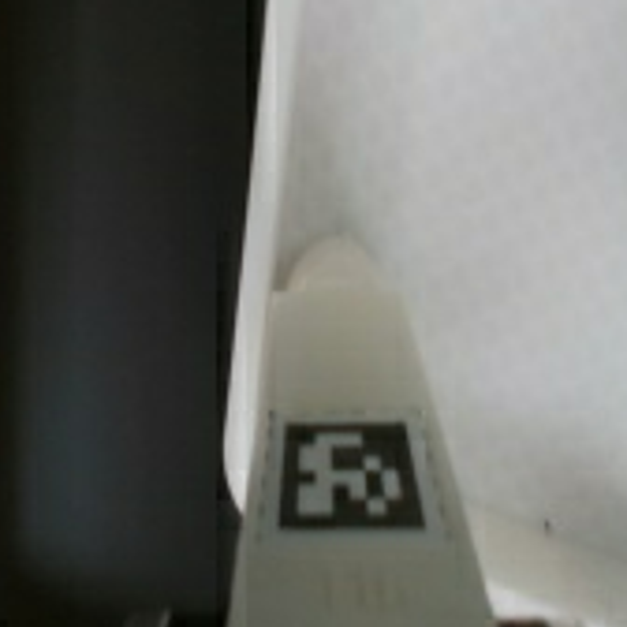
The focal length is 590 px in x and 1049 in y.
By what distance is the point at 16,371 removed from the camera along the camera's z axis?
18.2 cm

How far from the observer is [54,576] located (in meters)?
0.193

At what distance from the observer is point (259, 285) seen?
0.159 m

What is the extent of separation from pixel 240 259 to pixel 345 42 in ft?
0.149

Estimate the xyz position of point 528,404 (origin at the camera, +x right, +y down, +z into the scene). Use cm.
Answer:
(6.3, 1.5, 17.3)

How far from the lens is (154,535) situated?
18.9 centimetres

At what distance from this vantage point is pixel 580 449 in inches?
6.84

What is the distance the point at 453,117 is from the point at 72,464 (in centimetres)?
13.0

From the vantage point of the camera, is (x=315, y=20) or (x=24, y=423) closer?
(x=315, y=20)

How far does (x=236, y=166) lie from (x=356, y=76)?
0.036m

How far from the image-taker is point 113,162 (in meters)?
0.169

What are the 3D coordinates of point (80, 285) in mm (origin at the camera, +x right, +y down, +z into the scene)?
(-70, -5, 176)

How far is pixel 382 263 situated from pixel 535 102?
47mm

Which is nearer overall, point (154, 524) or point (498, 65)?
point (498, 65)

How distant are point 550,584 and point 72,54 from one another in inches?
6.06

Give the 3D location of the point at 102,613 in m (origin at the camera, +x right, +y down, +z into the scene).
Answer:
(-0.070, 0.056, 0.194)

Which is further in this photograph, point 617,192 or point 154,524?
point 154,524

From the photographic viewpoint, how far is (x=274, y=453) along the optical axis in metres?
0.084

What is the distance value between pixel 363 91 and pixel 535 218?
51 millimetres

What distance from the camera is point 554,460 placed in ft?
0.574

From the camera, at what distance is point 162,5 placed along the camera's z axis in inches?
6.35
